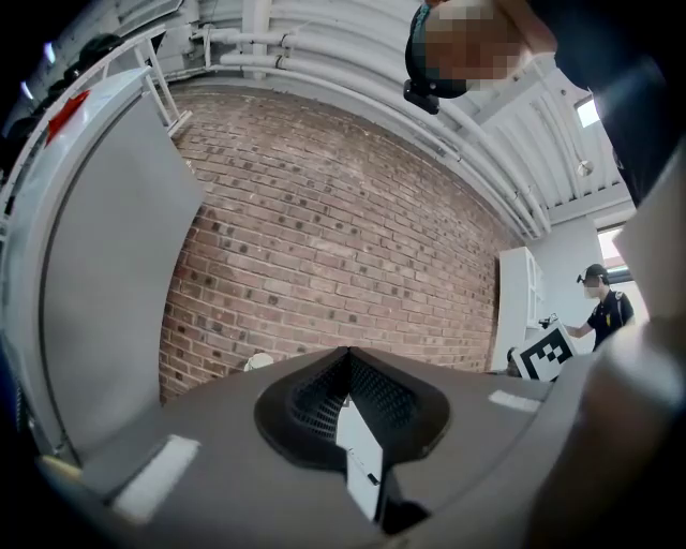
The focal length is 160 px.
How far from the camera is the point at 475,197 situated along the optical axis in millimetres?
1229

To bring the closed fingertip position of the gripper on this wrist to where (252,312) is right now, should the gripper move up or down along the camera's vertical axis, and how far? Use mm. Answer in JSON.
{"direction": "down", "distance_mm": 117}

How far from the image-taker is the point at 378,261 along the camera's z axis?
0.790 meters

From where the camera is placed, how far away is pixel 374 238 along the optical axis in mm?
800

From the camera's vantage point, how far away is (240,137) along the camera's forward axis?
0.648 metres

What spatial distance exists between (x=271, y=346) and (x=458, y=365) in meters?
1.166

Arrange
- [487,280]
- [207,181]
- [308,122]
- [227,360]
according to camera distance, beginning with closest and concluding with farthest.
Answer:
1. [227,360]
2. [207,181]
3. [308,122]
4. [487,280]

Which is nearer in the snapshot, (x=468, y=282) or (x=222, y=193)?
(x=222, y=193)

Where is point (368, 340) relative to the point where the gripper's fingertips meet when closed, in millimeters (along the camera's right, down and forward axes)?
(102, 275, 608)

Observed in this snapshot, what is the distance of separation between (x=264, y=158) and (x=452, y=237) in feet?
4.123

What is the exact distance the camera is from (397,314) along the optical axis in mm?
783

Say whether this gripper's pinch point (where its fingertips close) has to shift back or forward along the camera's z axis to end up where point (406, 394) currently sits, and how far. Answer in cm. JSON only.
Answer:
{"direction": "back", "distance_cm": 5.9}

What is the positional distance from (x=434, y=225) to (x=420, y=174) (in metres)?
0.402

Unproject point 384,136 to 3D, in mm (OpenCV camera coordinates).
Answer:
(285, -962, 957)

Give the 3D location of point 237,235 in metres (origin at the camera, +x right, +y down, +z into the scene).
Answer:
(-0.453, -0.147, 0.606)

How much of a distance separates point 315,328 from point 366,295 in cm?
27.2

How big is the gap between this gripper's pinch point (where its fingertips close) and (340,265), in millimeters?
621

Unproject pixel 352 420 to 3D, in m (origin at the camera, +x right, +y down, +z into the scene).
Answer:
(0.029, 0.586, 0.495)

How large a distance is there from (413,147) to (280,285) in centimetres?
136.4

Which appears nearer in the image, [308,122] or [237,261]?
[237,261]

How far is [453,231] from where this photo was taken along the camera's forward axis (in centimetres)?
101.9

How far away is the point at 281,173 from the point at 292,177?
5.9 cm

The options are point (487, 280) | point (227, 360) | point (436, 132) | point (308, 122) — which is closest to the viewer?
point (227, 360)

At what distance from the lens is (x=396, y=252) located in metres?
0.829

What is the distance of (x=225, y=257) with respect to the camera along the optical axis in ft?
1.905

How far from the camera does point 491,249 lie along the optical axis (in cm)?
118.9

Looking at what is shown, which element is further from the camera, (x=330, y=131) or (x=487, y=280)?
(x=487, y=280)
